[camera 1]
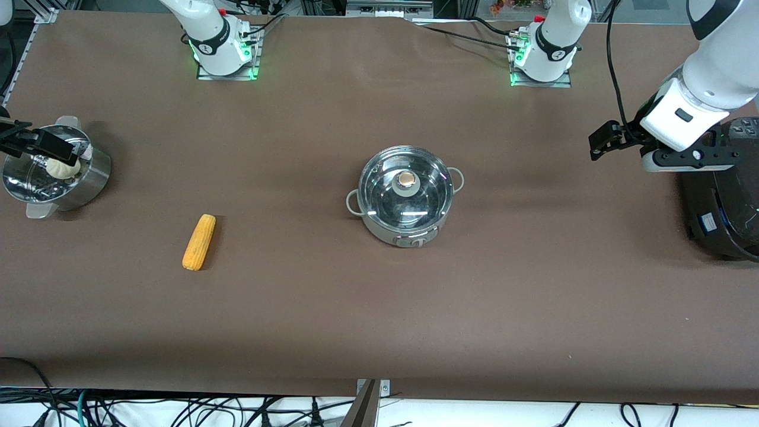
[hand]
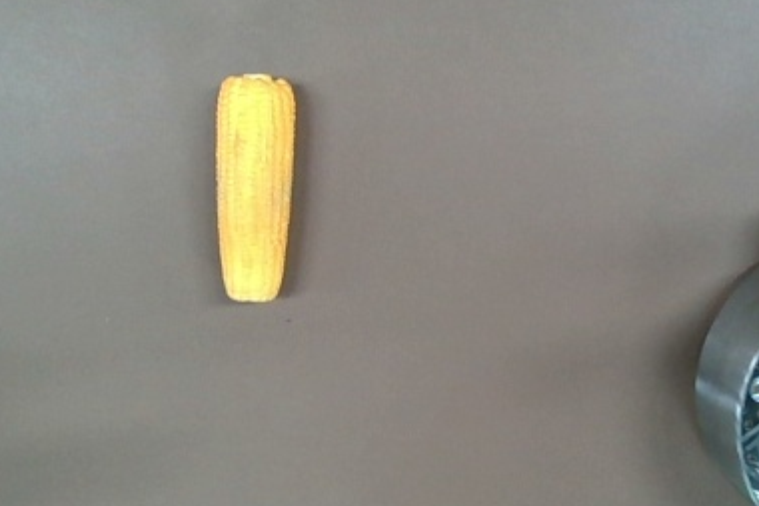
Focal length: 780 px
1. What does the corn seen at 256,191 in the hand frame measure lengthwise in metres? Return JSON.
{"estimate_m": 0.152}
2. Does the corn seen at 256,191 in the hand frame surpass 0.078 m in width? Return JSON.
{"estimate": false}
